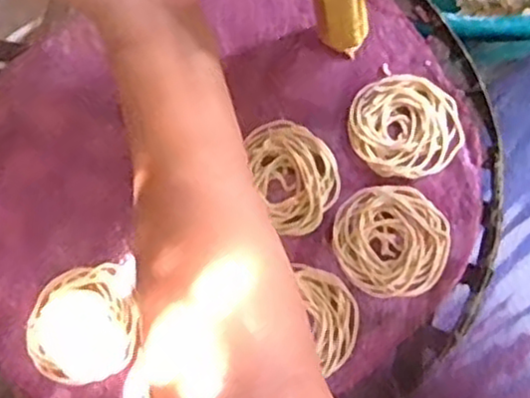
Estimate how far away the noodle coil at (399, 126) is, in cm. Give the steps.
Opposite edges: (347, 126), (462, 126)
Real size ≈ 7.7 cm
Size in pixels = 462 − 347 = 115 px
Focal length ≈ 720 px
Depth = focal length × real size ÷ size in pixels = 720 × 7.7 ÷ 115 = 48.2 cm
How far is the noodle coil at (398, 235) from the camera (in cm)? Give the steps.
Opposite edges: (331, 241), (451, 241)
Real size ≈ 7.7 cm
Size in pixels = 451 − 331 = 120 px
Depth = focal length × real size ÷ size in pixels = 720 × 7.7 ÷ 120 = 46.2 cm
